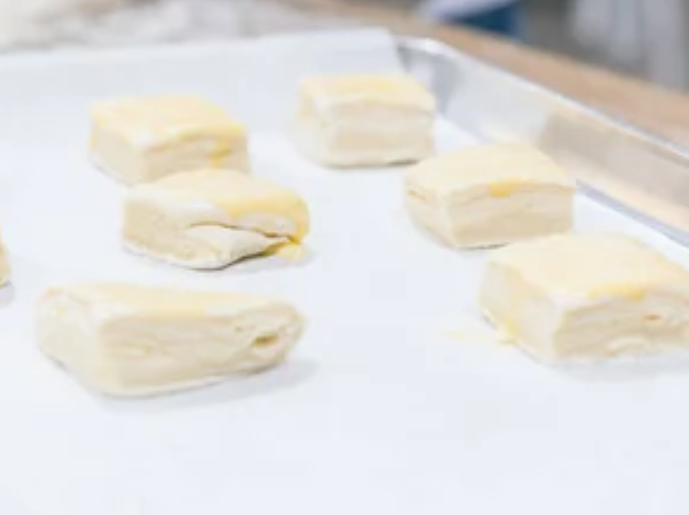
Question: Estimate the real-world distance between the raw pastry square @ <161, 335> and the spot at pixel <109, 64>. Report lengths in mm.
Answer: 200mm

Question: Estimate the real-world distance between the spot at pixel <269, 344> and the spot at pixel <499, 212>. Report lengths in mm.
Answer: 109mm

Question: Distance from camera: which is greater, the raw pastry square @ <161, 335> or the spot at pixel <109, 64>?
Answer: The spot at pixel <109, 64>

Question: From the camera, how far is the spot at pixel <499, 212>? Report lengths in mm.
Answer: 789mm

